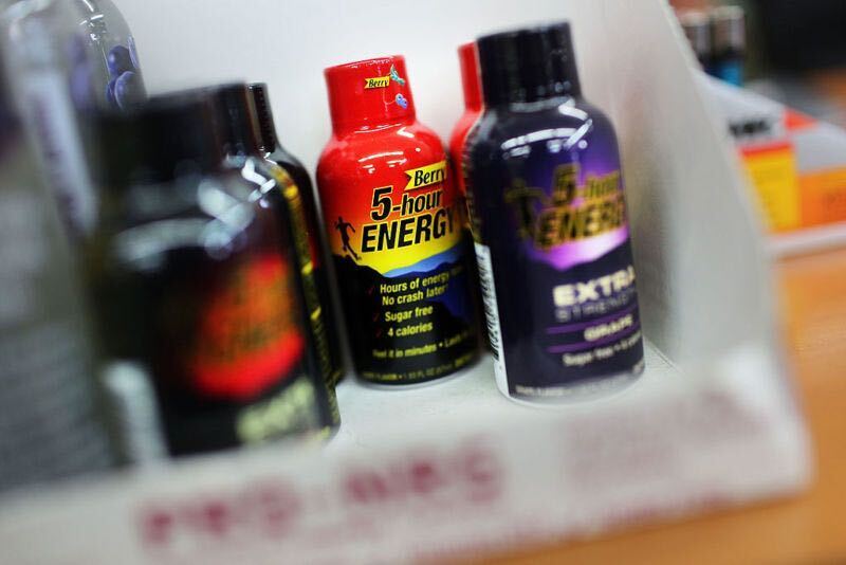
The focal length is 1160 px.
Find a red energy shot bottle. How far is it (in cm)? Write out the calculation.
Pixel: (393, 231)
Endpoints: (362, 62), (422, 380)
Span in the image = √((422 - 362)² + (380 - 62)²) = 324 px
Actual span ≈ 9.9 cm
Distance = focal length × actual span / span in the image = 1160 × 9.9 / 324 = 35.4 cm
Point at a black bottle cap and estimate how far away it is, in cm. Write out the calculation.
Pixel: (159, 141)
Endpoints: (98, 155), (214, 129)
Span in the image = √((214 - 98)² + (155 - 129)²) = 119 px
Actual span ≈ 2.9 cm
Distance = focal length × actual span / span in the image = 1160 × 2.9 / 119 = 28.3 cm
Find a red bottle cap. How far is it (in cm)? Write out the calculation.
Pixel: (369, 93)
Endpoints: (329, 97), (410, 89)
Span in the image = √((410 - 329)² + (97 - 89)²) = 81 px
Actual span ≈ 2.5 cm
Distance = focal length × actual span / span in the image = 1160 × 2.5 / 81 = 35.8 cm
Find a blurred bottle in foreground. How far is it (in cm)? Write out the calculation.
Pixel: (197, 284)
Endpoints: (136, 112), (254, 442)
Span in the image = √((254 - 136)² + (442 - 112)²) = 350 px
Actual span ≈ 8.6 cm
Distance = focal length × actual span / span in the image = 1160 × 8.6 / 350 = 28.5 cm
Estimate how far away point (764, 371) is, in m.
0.26
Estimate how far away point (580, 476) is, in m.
0.27
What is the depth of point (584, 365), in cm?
32.3
